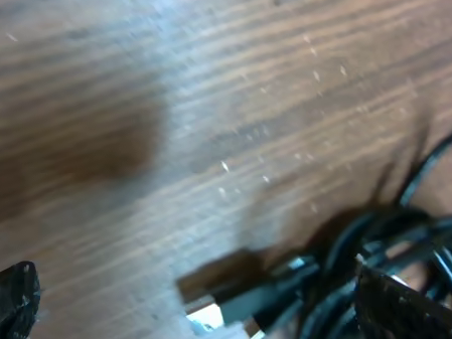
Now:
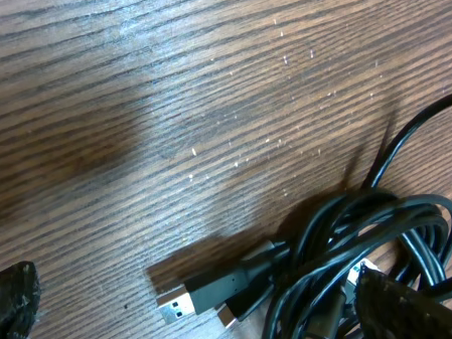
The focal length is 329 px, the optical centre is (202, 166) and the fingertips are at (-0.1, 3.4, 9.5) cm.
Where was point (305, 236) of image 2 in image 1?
[334, 254]
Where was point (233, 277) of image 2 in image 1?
[261, 290]
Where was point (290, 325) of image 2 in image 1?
out of view
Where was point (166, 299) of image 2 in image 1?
[194, 310]
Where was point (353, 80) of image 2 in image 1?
[384, 97]
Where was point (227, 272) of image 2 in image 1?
[255, 285]
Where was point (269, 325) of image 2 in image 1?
out of view
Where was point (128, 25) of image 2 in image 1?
[165, 44]
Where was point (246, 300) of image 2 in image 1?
[273, 313]
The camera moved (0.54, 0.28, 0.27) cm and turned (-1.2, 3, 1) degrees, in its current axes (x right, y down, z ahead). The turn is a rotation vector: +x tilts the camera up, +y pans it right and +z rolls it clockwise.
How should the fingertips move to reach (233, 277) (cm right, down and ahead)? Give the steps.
Same point in image 1: (261, 290)
Lens distortion: small
Corrected for the turn = (261, 290) rotated by (1.2, -3, -1) degrees = (245, 280)
Disparity in x = 245 - 233 = 12 px
Pixels from centre = 245 - 202 = 43 px
Depth = (focal length * move right - pixels from centre * move ahead) / disparity = (329 * 0.54 - 43 * 0.27) / 12 = (177.66 - 11.61) / 12 = 166.05 / 12 = 13.8 cm
Right of the camera = (x - centre x) * depth / focal length = (233 - 202) * 13.8 / 329 = 1.3 cm
Down from the camera = (y - centre y) * depth / focal length = (277 - 166) * 13.8 / 329 = 4.7 cm
From the fingertips = (right, down, depth) - fingertips = (1.3, 4.7, 13.8) - (-0.1, 3.4, 9.5) = (1.4, 1.3, 4.3) cm
Between the fingers? no
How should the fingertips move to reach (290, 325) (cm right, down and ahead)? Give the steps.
Same point in image 1: out of view, so can't triangulate
Depth by eye: about 12.9 cm
Right of the camera = (x - centre x) * depth / focal length = (290 - 202) * 12.9 / 329 = 3.5 cm
Down from the camera = (y - centre y) * depth / focal length = (325 - 166) * 12.9 / 329 = 6.2 cm
From the fingertips = (right, down, depth) - fingertips = (3.5, 6.2, 12.9) - (-0.1, 3.4, 9.5) = (3.6, 2.8, 3.4) cm
Between the fingers? no
